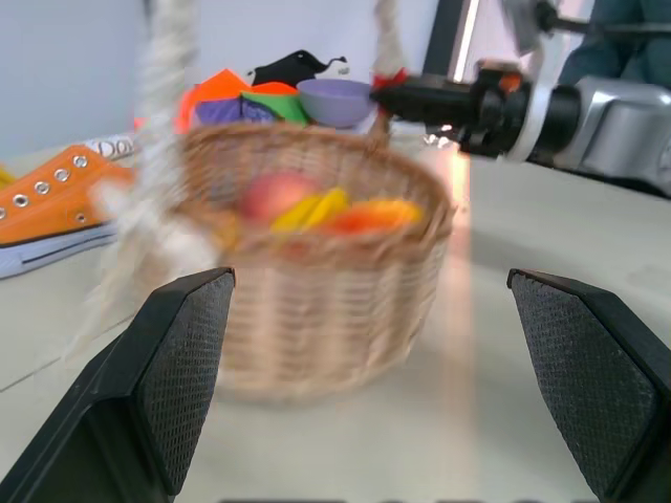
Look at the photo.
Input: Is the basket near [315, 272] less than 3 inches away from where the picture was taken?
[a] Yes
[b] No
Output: b
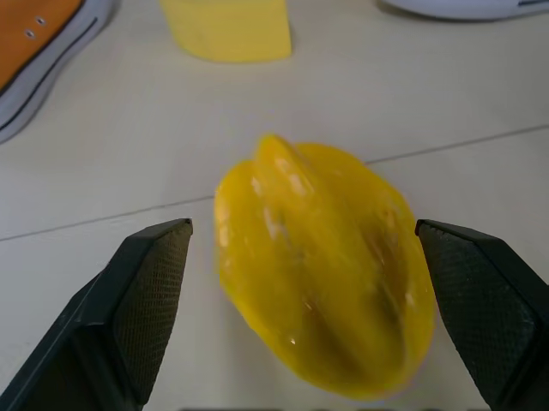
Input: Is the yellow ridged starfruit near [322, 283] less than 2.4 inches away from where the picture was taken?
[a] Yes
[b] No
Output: b
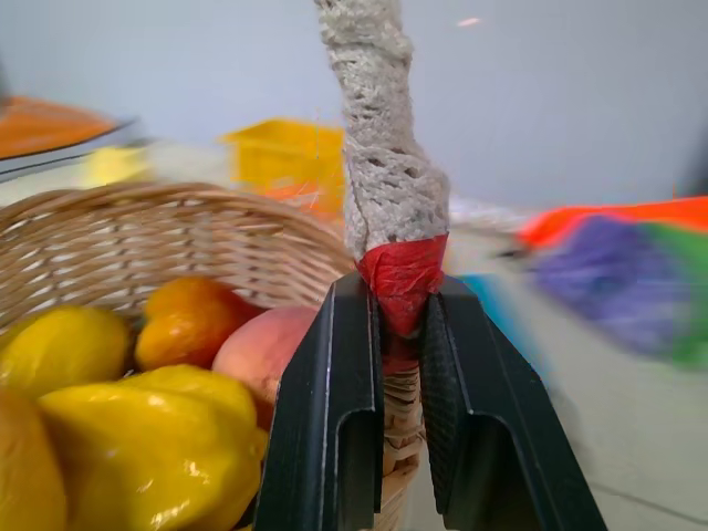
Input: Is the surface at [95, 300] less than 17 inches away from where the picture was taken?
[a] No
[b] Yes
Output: b
